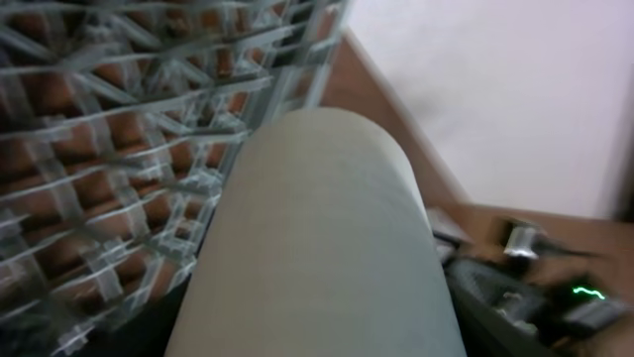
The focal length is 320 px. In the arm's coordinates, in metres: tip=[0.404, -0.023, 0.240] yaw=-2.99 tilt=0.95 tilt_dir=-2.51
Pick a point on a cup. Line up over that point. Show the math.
Cup: at (317, 228)
Spot straight below the gripper: (316, 292)
Offset right in the image ~ -0.015 m
Offset up in the image ~ 0.023 m
Image right, in the arm's axes = (cos(yaw), sin(yaw)) = (cos(-2.99), sin(-2.99)) = (-0.989, -0.151)
Image up, in the arm's axes = (-sin(yaw), cos(yaw)) = (0.151, -0.989)
Move = offset right * image right + offset up * image up = -0.015 * (-0.989, -0.151) + 0.023 * (0.151, -0.989) = (0.018, -0.020) m
Target = tip + move = (0.404, -0.023) + (0.018, -0.020) = (0.422, -0.043) m
Length of the move = sqrt(0.018**2 + (-0.020)**2) = 0.027 m
Already lined up (within 0.02 m)? 0.027 >= 0.02, so no
